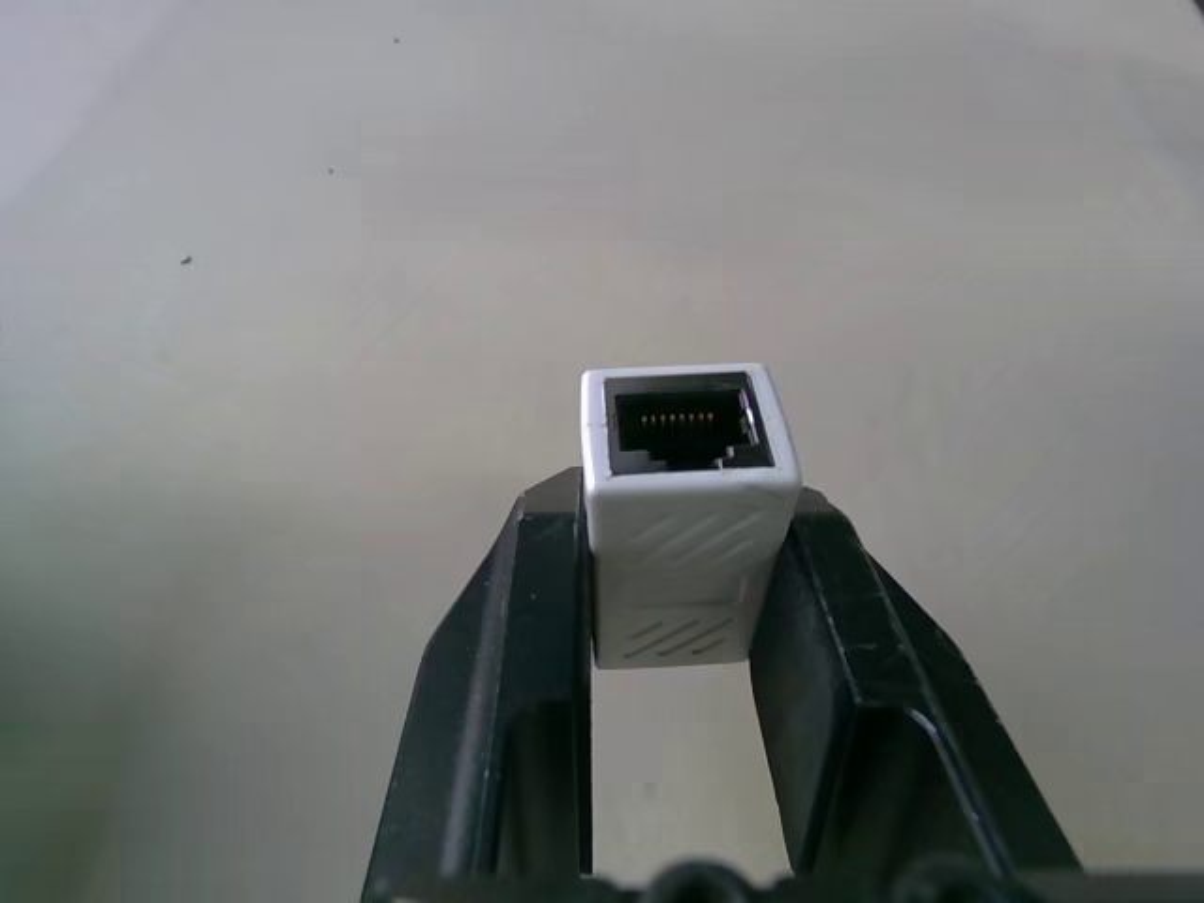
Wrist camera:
What does the white coupler measure across in cm?

2.1 cm

How far is the white coupler from where the picture was taken in cm?

7.3 cm

Please tell me how long the white coupler is. I need it in cm.

3.6 cm

